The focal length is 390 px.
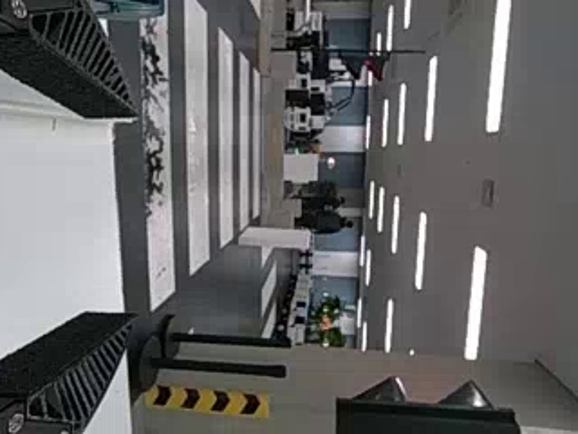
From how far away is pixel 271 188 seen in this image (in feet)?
23.652

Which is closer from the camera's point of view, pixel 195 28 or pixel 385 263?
pixel 195 28

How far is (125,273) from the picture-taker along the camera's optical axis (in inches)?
85.34

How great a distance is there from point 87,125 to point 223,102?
3676mm

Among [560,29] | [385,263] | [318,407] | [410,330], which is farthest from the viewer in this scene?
[385,263]

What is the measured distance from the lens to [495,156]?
12.457ft

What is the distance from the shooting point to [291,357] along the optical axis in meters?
2.925

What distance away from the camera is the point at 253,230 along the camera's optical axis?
5339 mm

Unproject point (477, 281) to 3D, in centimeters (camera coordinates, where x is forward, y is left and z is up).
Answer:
(403.1, -190.8, -65.1)

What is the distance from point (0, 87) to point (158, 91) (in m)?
2.226

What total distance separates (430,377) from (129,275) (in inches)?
82.07

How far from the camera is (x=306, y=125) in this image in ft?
29.808

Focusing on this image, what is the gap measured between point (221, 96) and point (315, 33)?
5235mm

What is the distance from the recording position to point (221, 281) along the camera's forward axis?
4.242 m

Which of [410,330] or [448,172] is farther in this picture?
[410,330]

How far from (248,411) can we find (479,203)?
3139 mm

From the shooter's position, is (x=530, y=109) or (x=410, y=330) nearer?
(x=530, y=109)

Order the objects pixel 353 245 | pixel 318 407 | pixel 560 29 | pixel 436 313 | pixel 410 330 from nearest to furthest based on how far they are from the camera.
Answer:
1. pixel 318 407
2. pixel 560 29
3. pixel 436 313
4. pixel 410 330
5. pixel 353 245

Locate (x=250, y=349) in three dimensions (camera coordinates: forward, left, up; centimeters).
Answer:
(301.3, 30.3, -102.5)

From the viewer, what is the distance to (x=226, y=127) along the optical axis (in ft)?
13.974

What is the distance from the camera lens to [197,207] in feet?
11.076

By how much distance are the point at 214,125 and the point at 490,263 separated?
116.78 inches

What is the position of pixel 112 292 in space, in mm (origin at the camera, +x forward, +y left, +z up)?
(642, 295, -125)
